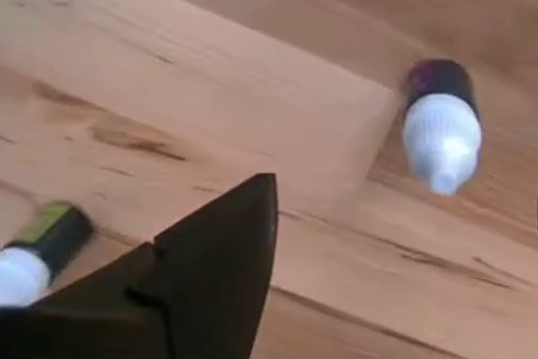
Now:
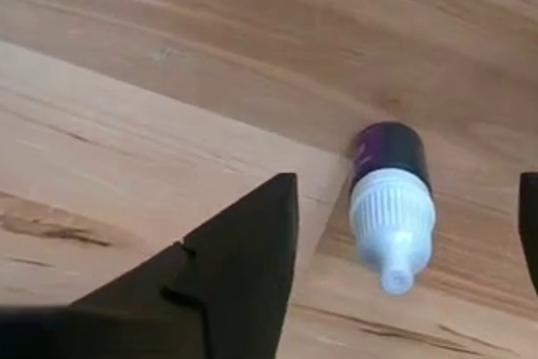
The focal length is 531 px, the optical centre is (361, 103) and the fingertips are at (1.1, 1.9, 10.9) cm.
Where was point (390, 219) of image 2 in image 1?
[441, 134]
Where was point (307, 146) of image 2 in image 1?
[364, 78]
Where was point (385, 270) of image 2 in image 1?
[434, 175]
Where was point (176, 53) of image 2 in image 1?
out of view
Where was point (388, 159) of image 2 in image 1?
[441, 87]
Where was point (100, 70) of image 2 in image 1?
out of view
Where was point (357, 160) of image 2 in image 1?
[411, 89]
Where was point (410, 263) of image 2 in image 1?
[457, 170]
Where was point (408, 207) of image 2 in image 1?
[458, 125]
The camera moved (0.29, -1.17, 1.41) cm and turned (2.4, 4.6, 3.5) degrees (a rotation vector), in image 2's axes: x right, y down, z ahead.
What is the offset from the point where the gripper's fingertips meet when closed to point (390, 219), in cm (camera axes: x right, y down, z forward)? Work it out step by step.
Match in image 1: (441, 134)
Lens distortion: small
Corrected for the turn = (441, 134) rotated by (-2.4, -4.6, -3.5) degrees = (400, 152)
Shift in y = 152 - 219 = -67 px
Pixels from centre = 152 - 103 = 49 px
Depth = (focal length × move down - pixels from centre × move ahead) / shift = (531 × (-1.17) - 49 × 1.41) / (-67) = (-621.27 - 69.09) / (-67) = -690.36 / (-67) = 10.3 cm
Right of the camera = (x - centre x) × depth / focal length = (390 - 361) × 10.3 / 531 = 0.6 cm
Down from the camera = (y - centre y) × depth / focal length = (219 - 103) × 10.3 / 531 = 2.3 cm
From the fingertips = (right, down, depth) - fingertips = (0.6, 2.3, 10.3) - (1.1, 1.9, 10.9) = (-0.5, 0.4, -0.6) cm
If I closed now, would that point be between the fingertips? yes
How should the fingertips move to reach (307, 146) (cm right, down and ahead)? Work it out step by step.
Match in image 1: (364, 78)
Lens distortion: small
Corrected for the turn = (364, 78) rotated by (-2.4, -4.6, -3.5) degrees = (320, 101)
Shift in y = 101 - 146 = -45 px
Pixels from centre = 101 - 103 = -2 px
Depth = (focal length × move down - pixels from centre × move ahead) / shift = (531 × (-1.17) - (-2) × 1.41) / (-45) = (-621.27 - (-2.82)) / (-45) = -618.45 / (-45) = 13.7 cm
Right of the camera = (x - centre x) × depth / focal length = (307 - 361) × 13.7 / 531 = -1.4 cm
Down from the camera = (y - centre y) × depth / focal length = (146 - 103) × 13.7 / 531 = 1.1 cm
From the fingertips = (right, down, depth) - fingertips = (-1.4, 1.1, 13.7) - (1.1, 1.9, 10.9) = (-2.5, -0.8, 2.8) cm
If I closed now, would that point be between the fingertips? no
